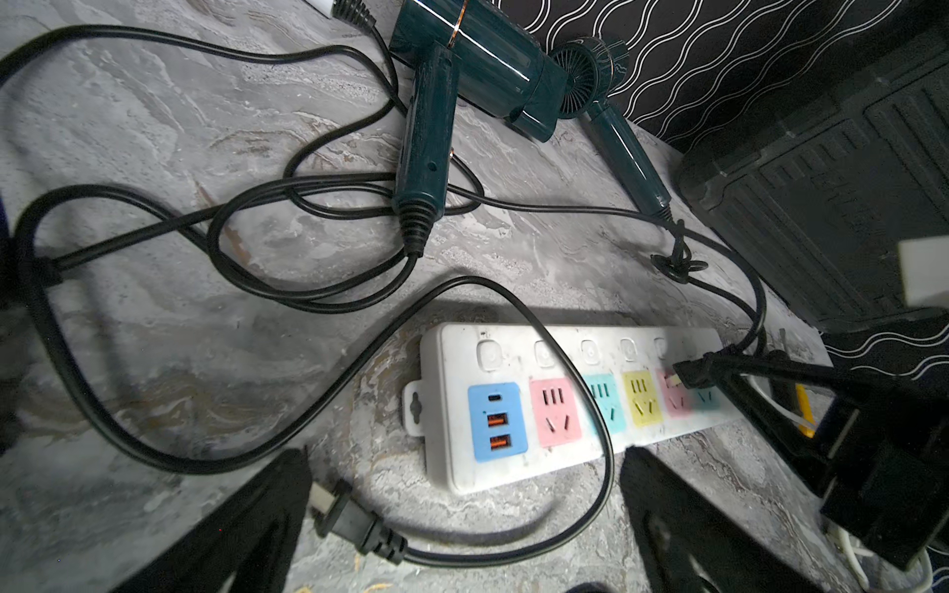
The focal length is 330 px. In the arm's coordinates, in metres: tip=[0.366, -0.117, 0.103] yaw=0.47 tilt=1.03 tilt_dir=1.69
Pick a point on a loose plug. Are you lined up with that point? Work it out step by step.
Loose plug: at (349, 517)
Going straight down, the gripper lands at: (375, 464)
Error right in the picture ≈ -0.014 m
Error up in the picture ≈ -0.017 m
Picture right, in the arm's axes = (cos(yaw), sin(yaw)) = (cos(0.47), sin(0.47)) = (0.892, 0.453)
Picture up, in the arm's axes = (-sin(yaw), cos(yaw)) = (-0.453, 0.892)
Move = error right * picture right + error up * picture up = -0.014 * (0.892, 0.453) + (-0.017) * (-0.453, 0.892) = (-0.005, -0.022) m
New position = tip + move = (0.366, -0.117) + (-0.005, -0.022) = (0.361, -0.139) m
Length of the move = sqrt((-0.005)^2 + (-0.022)^2) = 0.023 m
Lined up (within 0.02 m)? 0.023 >= 0.02, so no
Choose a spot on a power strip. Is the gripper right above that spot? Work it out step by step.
Power strip: at (451, 349)
Going straight down, the gripper lands at: (375, 464)
Error right in the picture ≈ 0.025 m
Error up in the picture ≈ 0.051 m
Picture right, in the arm's axes = (cos(yaw), sin(yaw)) = (cos(0.47), sin(0.47)) = (0.892, 0.453)
Picture up, in the arm's axes = (-sin(yaw), cos(yaw)) = (-0.453, 0.892)
Move = error right * picture right + error up * picture up = 0.025 * (0.892, 0.453) + 0.051 * (-0.453, 0.892) = (-0.001, 0.057) m
New position = tip + move = (0.366, -0.117) + (-0.001, 0.057) = (0.365, -0.060) m
Length of the move = sqrt((-0.001)^2 + 0.057^2) = 0.057 m
Lined up (within 0.02 m)? 0.057 >= 0.02, so no
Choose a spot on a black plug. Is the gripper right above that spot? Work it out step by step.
Black plug: at (688, 374)
Going straight down, the gripper lands at: (375, 464)
Error right in the picture ≈ 0.215 m
Error up in the picture ≈ 0.055 m
Picture right, in the arm's axes = (cos(yaw), sin(yaw)) = (cos(0.47), sin(0.47)) = (0.892, 0.453)
Picture up, in the arm's axes = (-sin(yaw), cos(yaw)) = (-0.453, 0.892)
Move = error right * picture right + error up * picture up = 0.215 * (0.892, 0.453) + 0.055 * (-0.453, 0.892) = (0.167, 0.146) m
New position = tip + move = (0.366, -0.117) + (0.167, 0.146) = (0.533, 0.029) m
Length of the move = sqrt(0.167^2 + 0.146^2) = 0.222 m
Lined up (within 0.02 m)? 0.222 >= 0.02, so no
